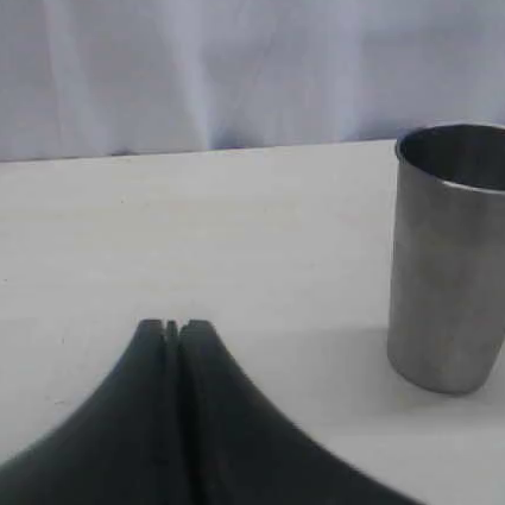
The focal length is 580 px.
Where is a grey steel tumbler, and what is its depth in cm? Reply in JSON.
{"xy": [467, 254], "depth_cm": 30.0}
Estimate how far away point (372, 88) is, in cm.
66.9
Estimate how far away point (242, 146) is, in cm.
70.3
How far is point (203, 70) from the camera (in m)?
0.652
